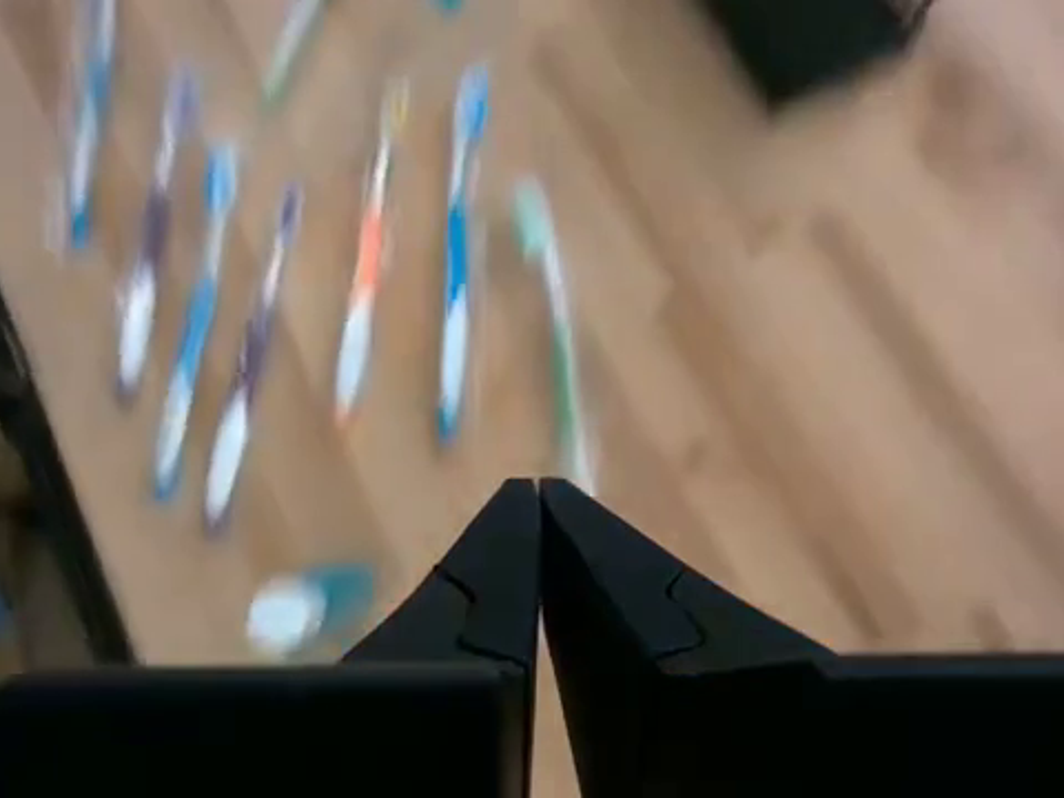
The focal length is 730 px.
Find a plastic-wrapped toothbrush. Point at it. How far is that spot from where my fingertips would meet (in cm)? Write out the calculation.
Where the fingertips would meet: at (549, 514), depth ≈ 10.9 cm
Plastic-wrapped toothbrush: at (140, 280), depth ≈ 38.7 cm
Forward = object depth - fingertip depth = 38.7 - 10.9 = 27.8 cm
Right of the fingertips ≈ -19.3 cm
Down from the fingertips ≈ -7.8 cm
Total distance = sqrt(forward^2 + right^2 + down^2) = sqrt(27.8^2 + (-19.3)^2 + (-7.8)^2) = 34.7 cm
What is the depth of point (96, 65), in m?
0.412
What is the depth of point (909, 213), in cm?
34.2
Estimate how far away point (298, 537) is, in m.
0.360
